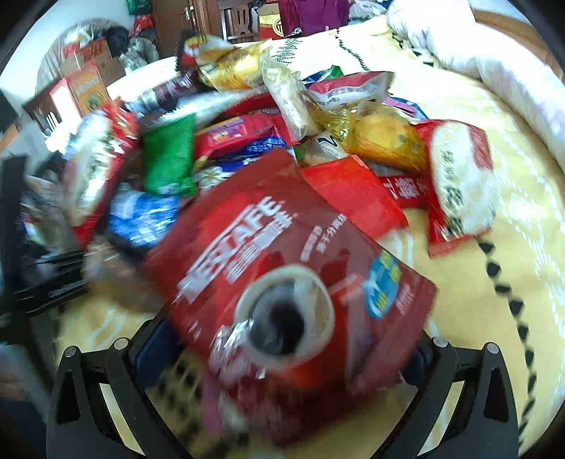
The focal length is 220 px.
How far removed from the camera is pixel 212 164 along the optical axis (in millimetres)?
137

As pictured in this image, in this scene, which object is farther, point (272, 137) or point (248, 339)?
point (272, 137)

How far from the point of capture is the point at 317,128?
0.152m

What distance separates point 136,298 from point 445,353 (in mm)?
167

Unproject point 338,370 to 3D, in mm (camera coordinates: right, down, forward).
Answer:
(20, 48, 64)

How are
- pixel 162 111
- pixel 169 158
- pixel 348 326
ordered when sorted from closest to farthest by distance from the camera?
pixel 348 326 → pixel 169 158 → pixel 162 111

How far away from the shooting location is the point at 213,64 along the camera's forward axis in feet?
0.467

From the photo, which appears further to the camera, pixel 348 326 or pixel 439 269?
pixel 439 269

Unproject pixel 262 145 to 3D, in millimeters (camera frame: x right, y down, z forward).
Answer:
(-13, -61, 139)

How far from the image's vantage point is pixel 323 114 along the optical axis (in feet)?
0.487

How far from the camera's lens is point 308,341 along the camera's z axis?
6.7cm

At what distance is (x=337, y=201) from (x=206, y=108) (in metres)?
0.131

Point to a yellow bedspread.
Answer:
[494, 317]

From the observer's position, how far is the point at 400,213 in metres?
0.127

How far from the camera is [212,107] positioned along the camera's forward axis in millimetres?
151

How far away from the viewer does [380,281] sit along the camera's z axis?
7.2cm

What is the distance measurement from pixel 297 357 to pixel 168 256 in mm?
64

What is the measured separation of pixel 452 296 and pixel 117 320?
0.217 m

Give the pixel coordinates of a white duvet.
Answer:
[477, 53]
